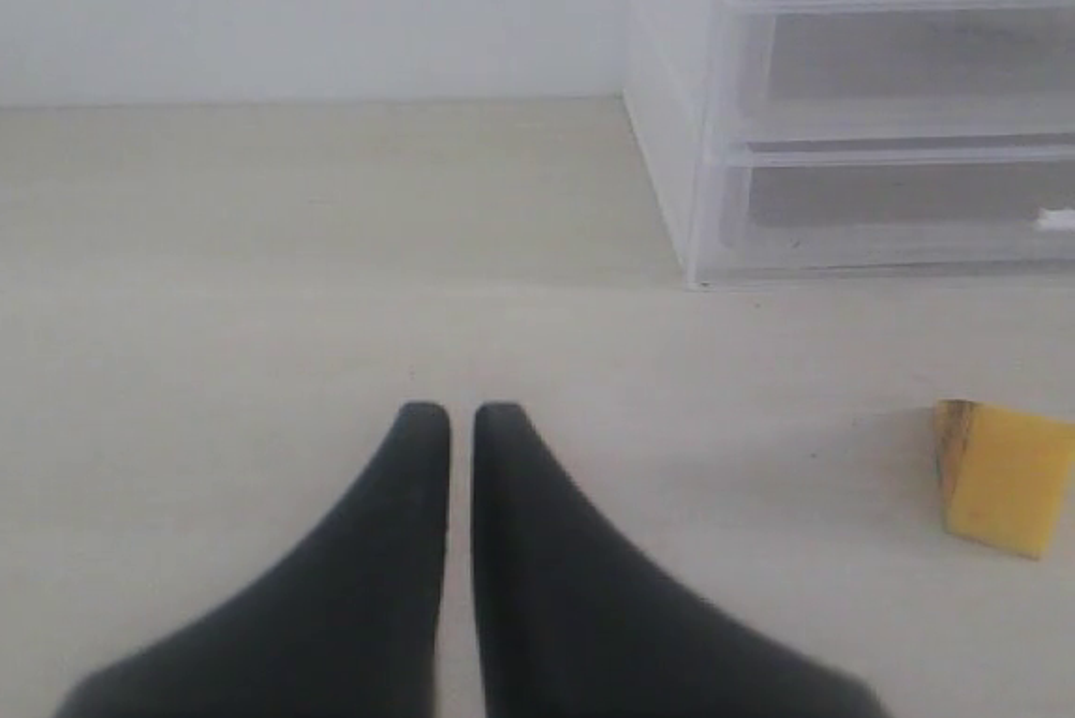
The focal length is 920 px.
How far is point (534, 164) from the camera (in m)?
0.60
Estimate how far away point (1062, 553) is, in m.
0.33
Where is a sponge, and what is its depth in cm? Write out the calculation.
Pixel: (1006, 473)
Edges: (981, 542), (1011, 408)
Span in the image = sqrt((1011 - 981)**2 + (542 - 408)**2) = 137 px
Actual span ~ 5.0 cm
Depth = focal length * actual span / span in the image = 920 * 5.0 / 137 = 33.6 cm
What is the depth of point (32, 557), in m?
0.34
